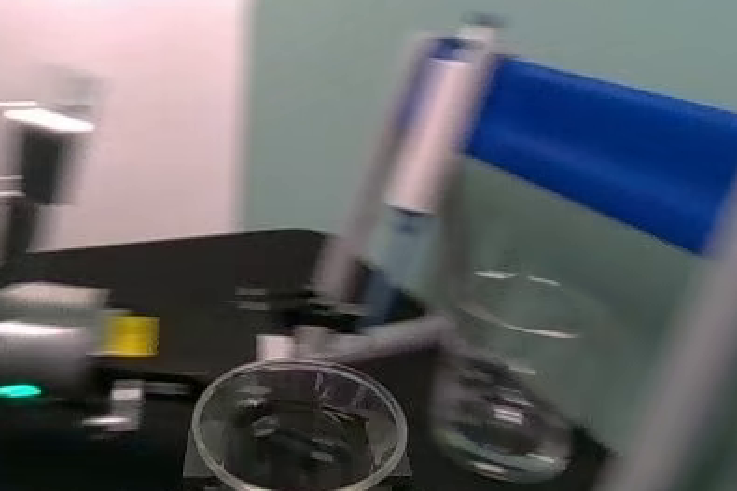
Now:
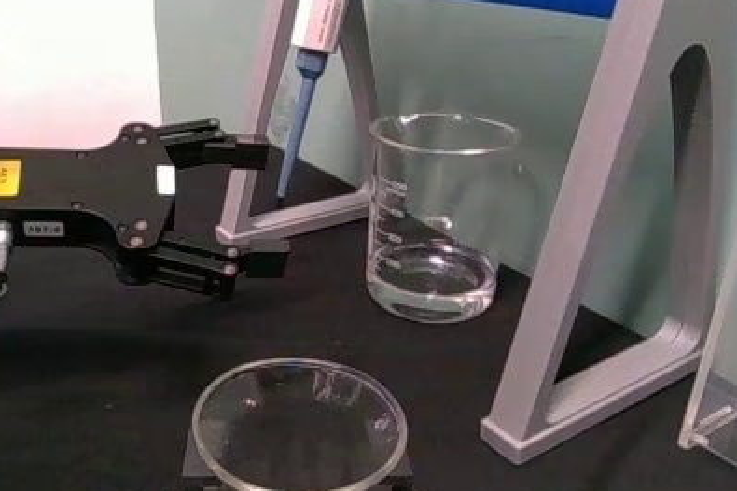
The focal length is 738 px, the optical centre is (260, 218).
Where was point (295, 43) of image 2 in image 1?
[394, 197]
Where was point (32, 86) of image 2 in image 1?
[125, 159]
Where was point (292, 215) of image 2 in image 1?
[370, 341]
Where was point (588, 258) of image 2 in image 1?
[667, 477]
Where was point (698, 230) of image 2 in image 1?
out of view
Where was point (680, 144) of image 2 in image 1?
out of view
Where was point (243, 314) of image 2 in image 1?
hidden
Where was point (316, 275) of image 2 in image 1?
hidden
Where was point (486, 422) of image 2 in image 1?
out of view
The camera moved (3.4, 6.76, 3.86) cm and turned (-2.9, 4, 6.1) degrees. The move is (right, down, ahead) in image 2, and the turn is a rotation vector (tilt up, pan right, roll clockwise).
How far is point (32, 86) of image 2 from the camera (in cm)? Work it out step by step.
Match in image 1: (125, 159)
Lens distortion: small
With the camera's turn undone = (125, 159) rotated by (2.9, -4, -6.1) degrees = (63, 138)
Parallax in y = 138 - 86 = 52 px
Pixels from centre = 138 - 218 = -80 px
Depth = (focal length · move down - pixels from centre · move ahead) / parallax = (738 · 6.76 - (-80) · 3.86) / 52 = (4988.88 - (-308.8)) / 52 = 5297.68 / 52 = 101.9 cm
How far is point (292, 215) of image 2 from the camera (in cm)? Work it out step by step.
Match in image 1: (370, 341)
Lens distortion: small
With the camera's turn undone = (370, 341) rotated by (2.9, -4, -6.1) degrees = (328, 293)
Parallax in y = 293 - 215 = 78 px
Pixels from centre = 293 - 218 = 75 px
Depth = (focal length · move down - pixels from centre · move ahead) / parallax = (738 · 6.76 - 75 · 3.86) / 78 = (4988.88 - 289.5) / 78 = 4699.38 / 78 = 60.2 cm
